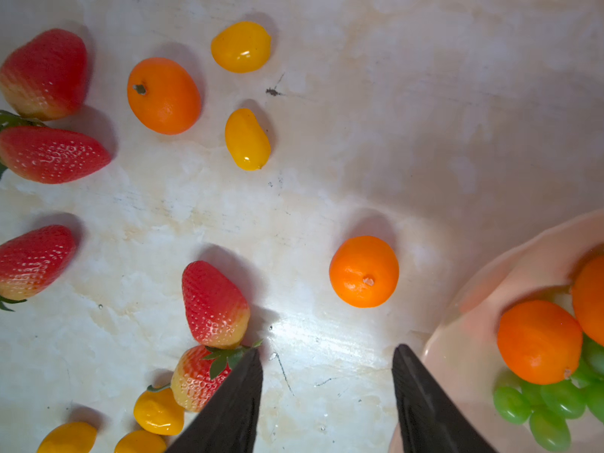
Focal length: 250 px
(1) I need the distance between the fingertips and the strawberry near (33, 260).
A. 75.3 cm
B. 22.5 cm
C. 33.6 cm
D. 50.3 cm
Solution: B
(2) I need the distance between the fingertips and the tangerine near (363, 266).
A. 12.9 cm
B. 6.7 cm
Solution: B
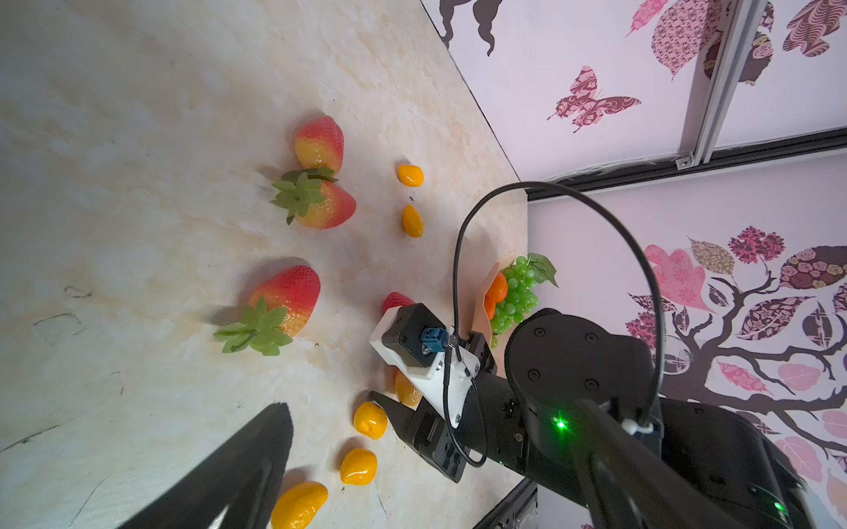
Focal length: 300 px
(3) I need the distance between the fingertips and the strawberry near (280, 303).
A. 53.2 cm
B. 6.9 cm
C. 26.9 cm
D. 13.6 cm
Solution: D
